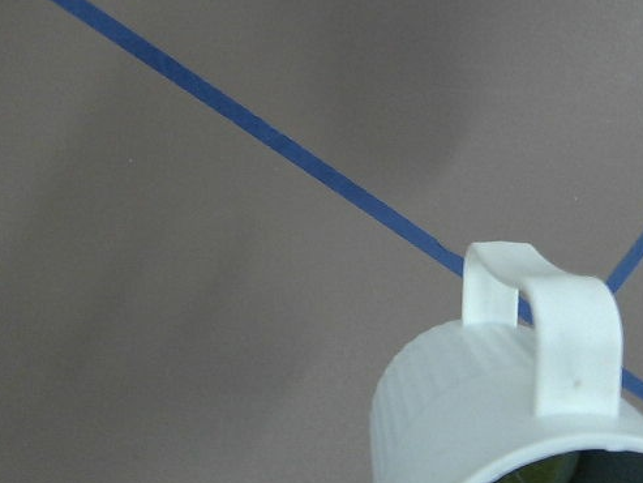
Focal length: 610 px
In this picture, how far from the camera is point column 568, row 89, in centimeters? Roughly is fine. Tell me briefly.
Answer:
The estimated depth of point column 568, row 89 from the camera is 32 cm.
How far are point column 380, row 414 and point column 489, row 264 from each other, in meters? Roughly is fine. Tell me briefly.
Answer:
distance from point column 380, row 414 to point column 489, row 264 is roughly 0.06 m
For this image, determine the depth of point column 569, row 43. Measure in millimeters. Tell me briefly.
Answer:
Point column 569, row 43 sits 314 mm from the camera.
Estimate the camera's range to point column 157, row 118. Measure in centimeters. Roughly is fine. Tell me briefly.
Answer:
The estimated depth of point column 157, row 118 from the camera is 32 cm.
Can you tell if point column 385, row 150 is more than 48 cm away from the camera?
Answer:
no
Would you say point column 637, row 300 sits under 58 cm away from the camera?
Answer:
yes
